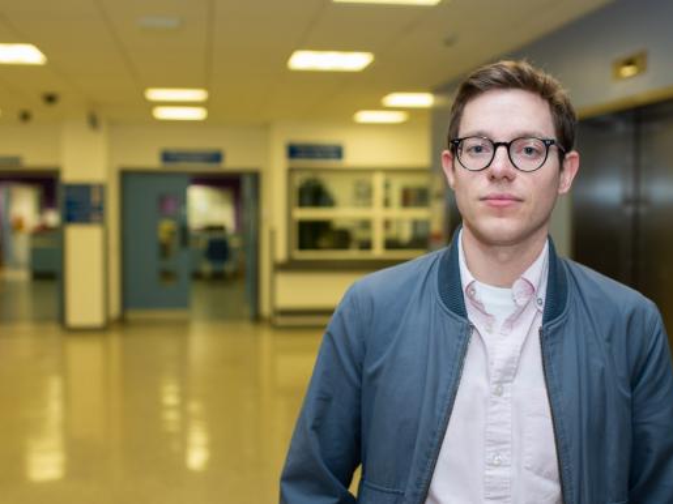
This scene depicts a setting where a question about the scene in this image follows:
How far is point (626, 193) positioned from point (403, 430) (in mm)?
4286

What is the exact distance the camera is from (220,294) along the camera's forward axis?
1663 cm

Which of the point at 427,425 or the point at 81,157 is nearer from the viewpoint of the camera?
the point at 427,425

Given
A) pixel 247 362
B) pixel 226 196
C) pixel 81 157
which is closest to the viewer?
pixel 247 362

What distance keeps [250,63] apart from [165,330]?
17.3ft

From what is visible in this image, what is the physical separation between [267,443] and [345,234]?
21.6 ft

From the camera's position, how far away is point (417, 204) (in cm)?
1221

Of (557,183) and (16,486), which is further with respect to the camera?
(16,486)

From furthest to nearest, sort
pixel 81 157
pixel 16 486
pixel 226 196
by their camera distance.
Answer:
pixel 226 196
pixel 81 157
pixel 16 486

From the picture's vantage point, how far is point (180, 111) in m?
10.7

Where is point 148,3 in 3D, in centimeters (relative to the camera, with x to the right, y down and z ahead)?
(-122, -162, 519)

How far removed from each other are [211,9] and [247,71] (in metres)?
2.30

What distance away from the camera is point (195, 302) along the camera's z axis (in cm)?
1513

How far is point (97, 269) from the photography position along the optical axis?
11.4m

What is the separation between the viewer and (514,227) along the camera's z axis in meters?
1.43

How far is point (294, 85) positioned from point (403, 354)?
725 centimetres

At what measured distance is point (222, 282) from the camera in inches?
764

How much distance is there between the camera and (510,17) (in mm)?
5577

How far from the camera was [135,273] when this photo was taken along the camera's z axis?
493 inches

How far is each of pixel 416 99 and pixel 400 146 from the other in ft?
7.84

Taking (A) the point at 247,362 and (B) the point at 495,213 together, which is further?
(A) the point at 247,362

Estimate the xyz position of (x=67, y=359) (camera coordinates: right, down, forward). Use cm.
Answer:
(-307, 123, 912)

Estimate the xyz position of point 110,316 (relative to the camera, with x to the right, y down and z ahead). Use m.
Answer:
(-3.45, 0.99, 12.18)
